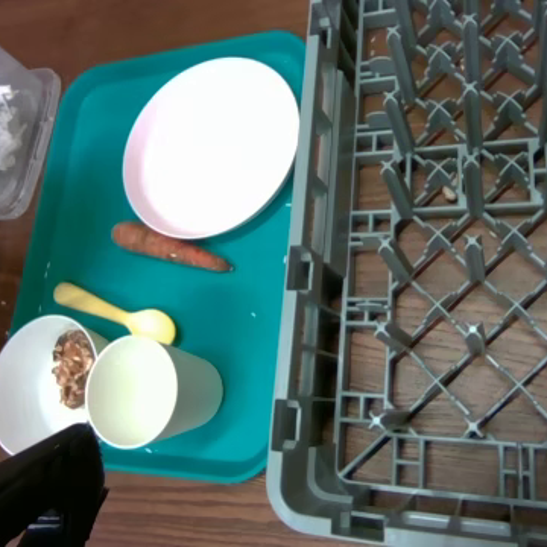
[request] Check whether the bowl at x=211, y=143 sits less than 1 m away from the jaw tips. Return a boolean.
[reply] True
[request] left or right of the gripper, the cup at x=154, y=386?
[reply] Left.
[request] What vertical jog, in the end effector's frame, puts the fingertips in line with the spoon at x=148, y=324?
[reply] Down 0.153 m.
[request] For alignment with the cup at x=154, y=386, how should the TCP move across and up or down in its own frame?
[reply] Left 0.128 m, down 0.146 m.
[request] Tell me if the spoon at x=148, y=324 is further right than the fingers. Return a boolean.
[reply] False
